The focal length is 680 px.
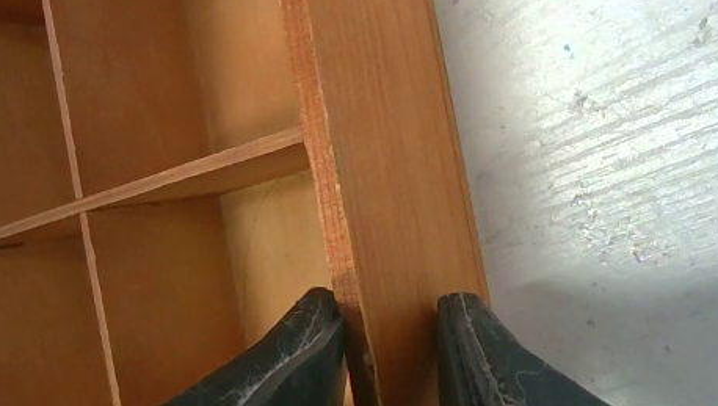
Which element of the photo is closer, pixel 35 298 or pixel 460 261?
pixel 460 261

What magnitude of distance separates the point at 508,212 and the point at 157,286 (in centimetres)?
10.1

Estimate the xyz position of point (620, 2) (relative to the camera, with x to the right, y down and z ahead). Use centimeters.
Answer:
(5.5, -4.2, 14.1)

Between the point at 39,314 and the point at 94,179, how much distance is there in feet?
0.257

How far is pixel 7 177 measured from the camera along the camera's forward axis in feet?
0.797

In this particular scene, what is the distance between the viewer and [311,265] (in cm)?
19.6

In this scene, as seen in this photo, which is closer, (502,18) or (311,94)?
(311,94)

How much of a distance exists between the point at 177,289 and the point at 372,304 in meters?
0.089

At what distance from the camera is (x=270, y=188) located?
0.203m

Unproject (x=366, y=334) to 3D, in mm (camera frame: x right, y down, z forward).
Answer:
(2, 25, 128)

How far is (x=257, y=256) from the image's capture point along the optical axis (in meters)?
0.208

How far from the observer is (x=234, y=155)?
15.5cm

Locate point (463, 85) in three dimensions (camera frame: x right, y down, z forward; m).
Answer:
(0.026, -0.029, 0.166)

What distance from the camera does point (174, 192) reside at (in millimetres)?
186

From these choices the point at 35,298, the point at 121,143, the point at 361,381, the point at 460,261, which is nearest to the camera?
the point at 361,381

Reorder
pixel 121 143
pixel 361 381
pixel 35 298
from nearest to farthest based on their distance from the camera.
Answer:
pixel 361 381
pixel 121 143
pixel 35 298

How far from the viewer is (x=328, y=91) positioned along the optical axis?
0.432ft

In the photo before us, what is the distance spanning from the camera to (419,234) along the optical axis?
0.474ft

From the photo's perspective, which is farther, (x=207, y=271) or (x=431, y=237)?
(x=207, y=271)

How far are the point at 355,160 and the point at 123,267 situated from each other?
0.088 m

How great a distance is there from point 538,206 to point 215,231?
0.337 ft

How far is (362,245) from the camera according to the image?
0.131m

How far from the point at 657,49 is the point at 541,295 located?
0.060m
